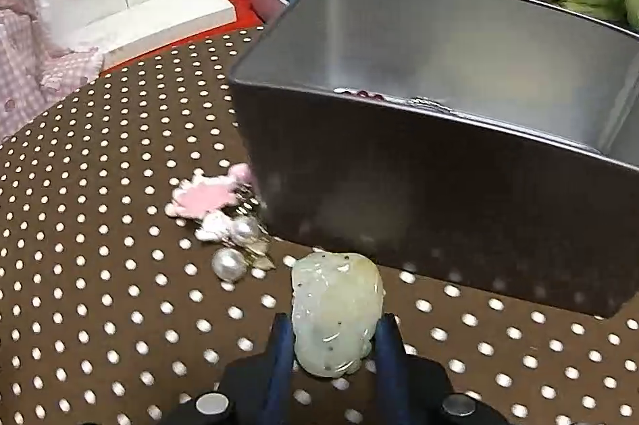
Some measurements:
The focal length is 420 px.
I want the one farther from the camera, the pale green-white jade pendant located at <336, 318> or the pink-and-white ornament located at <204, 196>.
the pink-and-white ornament
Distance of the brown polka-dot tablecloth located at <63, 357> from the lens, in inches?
roughly 5 inches
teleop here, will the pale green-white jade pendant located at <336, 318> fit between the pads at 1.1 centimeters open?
no
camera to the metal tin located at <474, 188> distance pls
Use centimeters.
roughly 10 centimeters
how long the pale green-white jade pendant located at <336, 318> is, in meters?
roughly 0.04 meters
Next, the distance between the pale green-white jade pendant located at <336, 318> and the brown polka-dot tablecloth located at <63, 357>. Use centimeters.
roughly 10 centimeters
